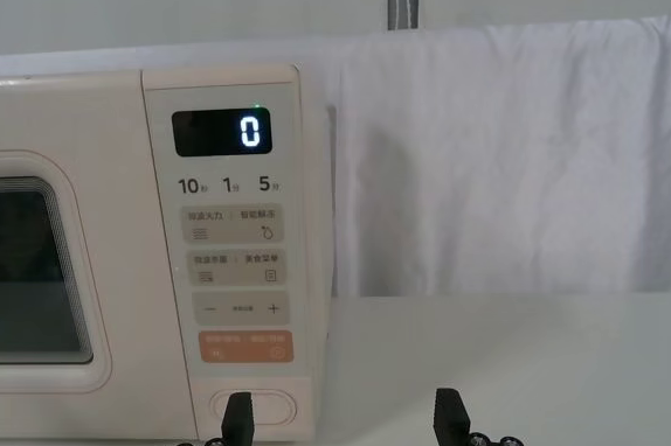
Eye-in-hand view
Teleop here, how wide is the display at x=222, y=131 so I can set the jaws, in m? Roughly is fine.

About 0.02 metres, judging by the image.

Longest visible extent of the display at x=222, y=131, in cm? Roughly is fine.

That's around 5 centimetres.

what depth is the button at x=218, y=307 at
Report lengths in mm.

Approximately 280 millimetres.

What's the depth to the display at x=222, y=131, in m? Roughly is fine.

0.24 metres or so.

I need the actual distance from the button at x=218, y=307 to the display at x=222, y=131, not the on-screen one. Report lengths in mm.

My estimate is 105 millimetres.

